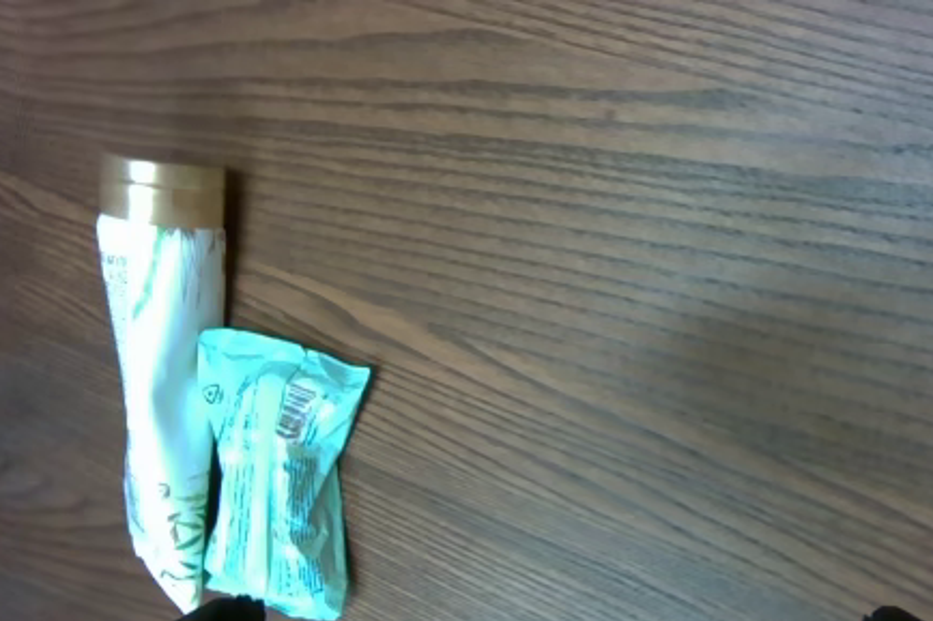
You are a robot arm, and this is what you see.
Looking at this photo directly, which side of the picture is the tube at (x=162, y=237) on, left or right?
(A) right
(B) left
B

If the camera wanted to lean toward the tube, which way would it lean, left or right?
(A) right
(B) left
B

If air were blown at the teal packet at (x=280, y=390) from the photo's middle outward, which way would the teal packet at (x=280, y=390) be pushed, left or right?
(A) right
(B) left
B

